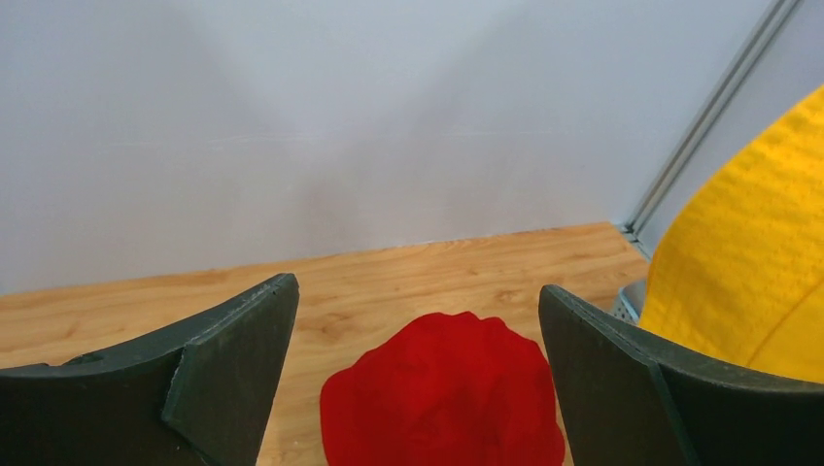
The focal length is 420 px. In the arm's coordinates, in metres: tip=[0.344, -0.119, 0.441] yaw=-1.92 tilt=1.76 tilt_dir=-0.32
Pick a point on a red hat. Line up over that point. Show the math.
Red hat: pixel (441, 400)
Spot straight below the gripper: below the image
Error right in the image ≈ 0.046 m
Error up in the image ≈ 0.073 m
Image right, in the arm's axes = (cos(yaw), sin(yaw)) = (cos(-1.92), sin(-1.92)) = (-0.342, -0.940)
Image up, in the arm's axes = (-sin(yaw), cos(yaw)) = (0.940, -0.342)
Move = error right × image right + error up × image up = 0.046 × (-0.342, -0.940) + 0.073 × (0.940, -0.342) = (0.053, -0.068) m
Goal = tip + move = (0.344, -0.119) + (0.053, -0.068) = (0.397, -0.187) m
Distance to move = √(0.053² + (-0.068)²) = 0.086 m
Lined up before the move (within 0.02 m)? 0.086 ≥ 0.02, so no
